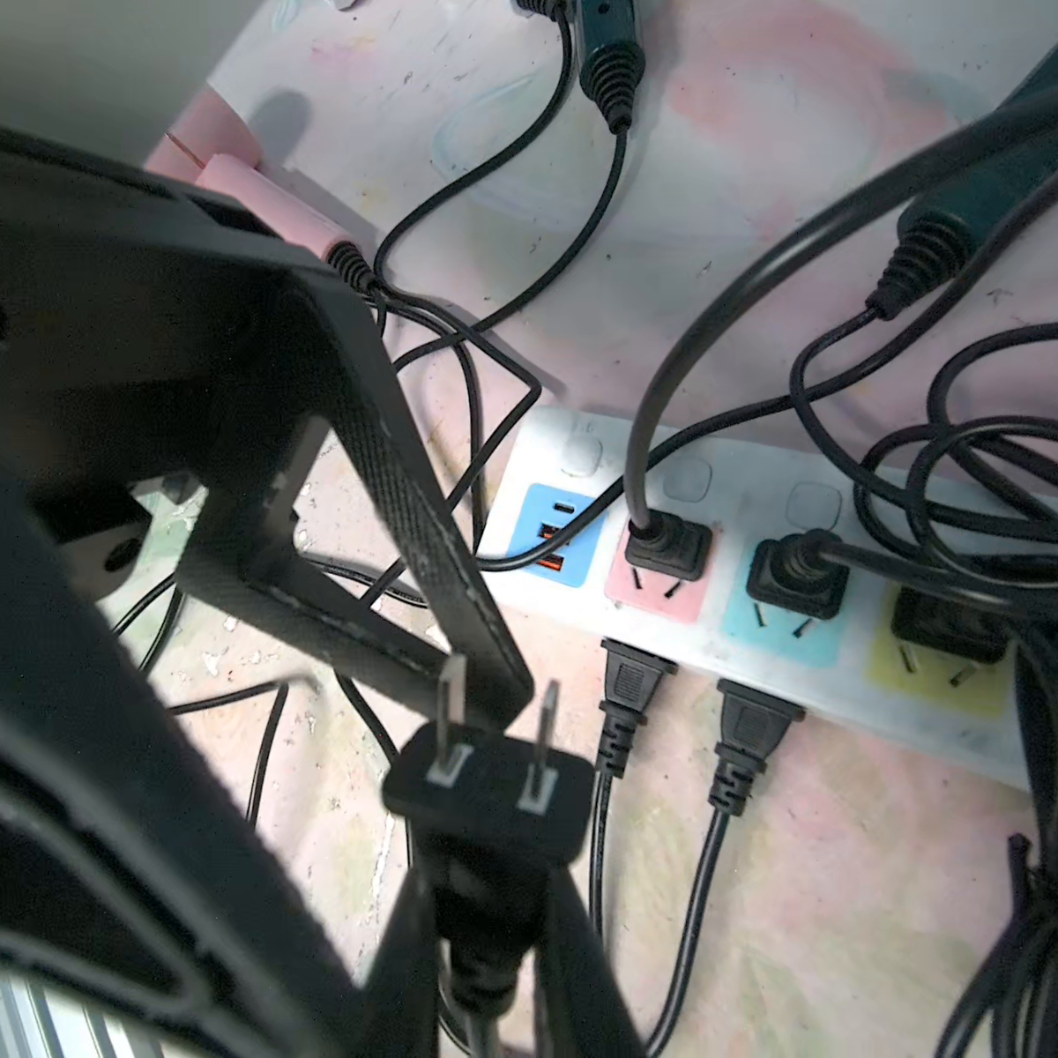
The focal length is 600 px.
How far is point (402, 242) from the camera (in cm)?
35.4
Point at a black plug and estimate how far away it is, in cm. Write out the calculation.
Location: (758, 714)
Endpoints: (716, 808), (764, 692)
Size in pixels = √((764 - 716)² + (808 - 692)²) = 126 px
Physical size ≈ 4.0 cm
Distance = focal length · physical size / size in pixels = 600 · 4.0 / 126 = 19.0 cm
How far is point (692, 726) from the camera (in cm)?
22.4
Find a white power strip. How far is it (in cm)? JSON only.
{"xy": [864, 685], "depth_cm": 18.2}
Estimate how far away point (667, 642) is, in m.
0.21
